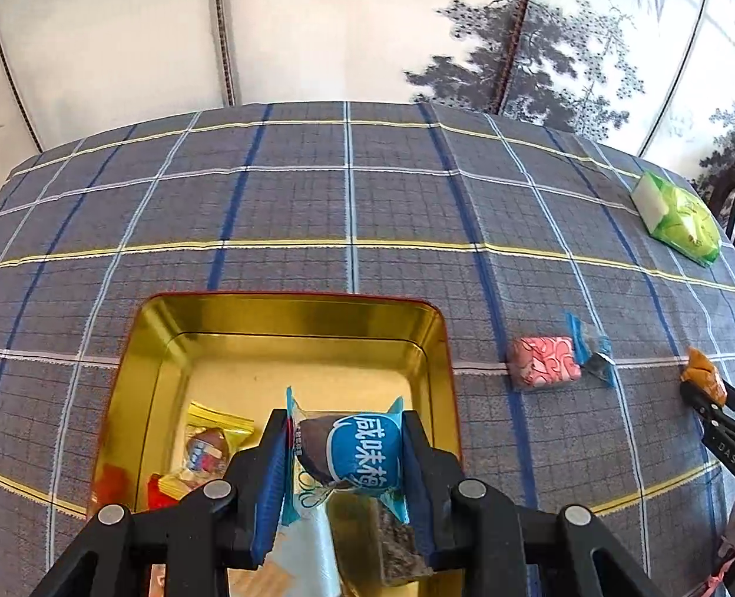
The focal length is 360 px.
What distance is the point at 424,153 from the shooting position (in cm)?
38.0

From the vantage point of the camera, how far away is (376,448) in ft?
0.311

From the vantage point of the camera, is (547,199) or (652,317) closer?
(652,317)

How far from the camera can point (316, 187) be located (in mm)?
327

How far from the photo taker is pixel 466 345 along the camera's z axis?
240mm

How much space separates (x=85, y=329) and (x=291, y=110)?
0.361 m

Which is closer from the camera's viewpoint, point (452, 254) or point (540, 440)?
point (540, 440)

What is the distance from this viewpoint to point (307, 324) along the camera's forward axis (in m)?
0.217

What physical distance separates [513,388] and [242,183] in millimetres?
296

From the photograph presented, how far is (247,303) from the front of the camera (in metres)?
0.199

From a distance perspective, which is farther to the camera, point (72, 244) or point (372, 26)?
point (372, 26)

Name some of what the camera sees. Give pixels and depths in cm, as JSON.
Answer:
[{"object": "open gold-lined tin", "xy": [437, 341], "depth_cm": 19.5}]

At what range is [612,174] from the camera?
1.424ft

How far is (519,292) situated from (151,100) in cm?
70.1

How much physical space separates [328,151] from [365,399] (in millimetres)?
271

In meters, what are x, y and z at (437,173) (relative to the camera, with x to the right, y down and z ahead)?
(0.073, -0.130, 0.356)

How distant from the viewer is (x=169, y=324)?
20.2 centimetres

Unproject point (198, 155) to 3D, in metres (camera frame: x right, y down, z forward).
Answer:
(-0.187, -0.166, 0.356)
